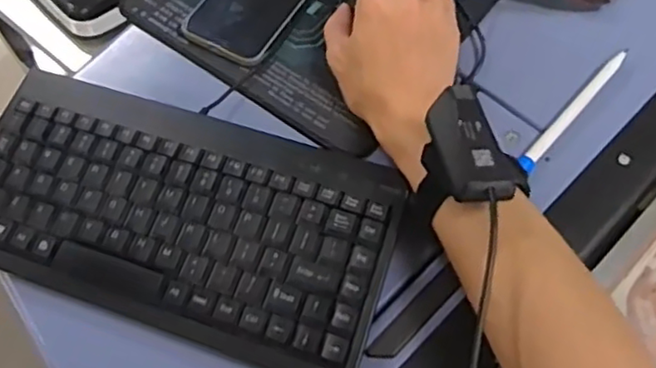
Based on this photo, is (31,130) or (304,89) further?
(304,89)

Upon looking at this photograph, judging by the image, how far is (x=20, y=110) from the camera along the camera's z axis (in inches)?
17.66

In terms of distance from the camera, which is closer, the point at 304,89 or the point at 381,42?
the point at 381,42

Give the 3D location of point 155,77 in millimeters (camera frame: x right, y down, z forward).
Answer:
(-137, -84, 493)

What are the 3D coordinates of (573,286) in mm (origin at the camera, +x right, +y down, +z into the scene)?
(122, 51, 343)

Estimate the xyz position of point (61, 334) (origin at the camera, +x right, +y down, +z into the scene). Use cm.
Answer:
(-16.7, 9.3, 39.8)

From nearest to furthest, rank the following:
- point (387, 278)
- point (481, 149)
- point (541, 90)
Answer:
point (481, 149) → point (387, 278) → point (541, 90)

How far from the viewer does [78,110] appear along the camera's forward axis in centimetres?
44.8

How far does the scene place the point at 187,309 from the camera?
0.39m

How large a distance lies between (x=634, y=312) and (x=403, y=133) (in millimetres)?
178

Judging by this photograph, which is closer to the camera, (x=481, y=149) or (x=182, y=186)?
(x=481, y=149)

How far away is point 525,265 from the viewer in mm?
351

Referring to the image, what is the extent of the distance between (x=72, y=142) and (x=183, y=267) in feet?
0.41

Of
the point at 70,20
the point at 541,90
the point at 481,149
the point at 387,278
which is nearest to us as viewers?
the point at 481,149

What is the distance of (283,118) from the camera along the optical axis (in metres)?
0.48

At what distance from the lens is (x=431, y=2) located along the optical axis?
0.46 metres

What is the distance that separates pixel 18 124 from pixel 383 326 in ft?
0.94

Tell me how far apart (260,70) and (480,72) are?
0.554 ft

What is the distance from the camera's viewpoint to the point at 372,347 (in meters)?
0.40

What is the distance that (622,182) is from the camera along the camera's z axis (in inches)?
18.15

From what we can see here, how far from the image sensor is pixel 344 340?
384mm

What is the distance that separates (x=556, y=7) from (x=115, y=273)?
0.40 meters

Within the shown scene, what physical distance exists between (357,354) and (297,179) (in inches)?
4.56
